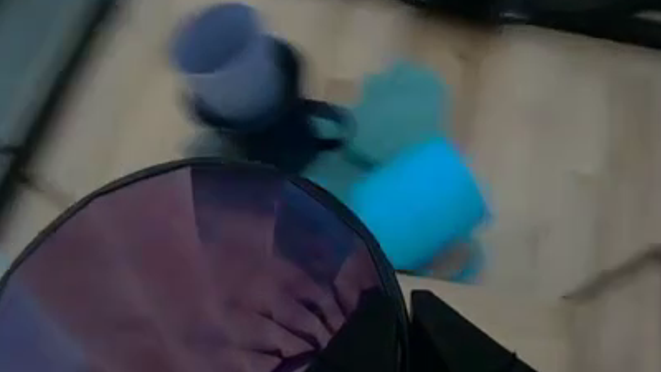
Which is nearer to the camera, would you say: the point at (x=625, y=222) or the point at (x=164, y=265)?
The point at (x=164, y=265).
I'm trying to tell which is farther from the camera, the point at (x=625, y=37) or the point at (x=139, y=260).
The point at (x=625, y=37).
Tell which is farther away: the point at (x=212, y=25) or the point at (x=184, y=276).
The point at (x=212, y=25).
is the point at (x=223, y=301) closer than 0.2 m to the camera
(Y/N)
Y.
